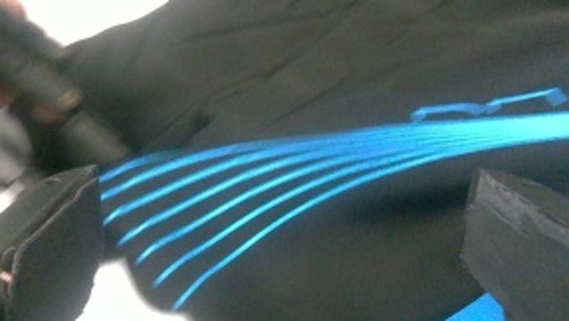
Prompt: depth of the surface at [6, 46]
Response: 17.9cm

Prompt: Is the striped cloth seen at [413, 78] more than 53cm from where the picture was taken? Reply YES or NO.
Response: NO

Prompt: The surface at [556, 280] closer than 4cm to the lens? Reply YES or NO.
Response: NO

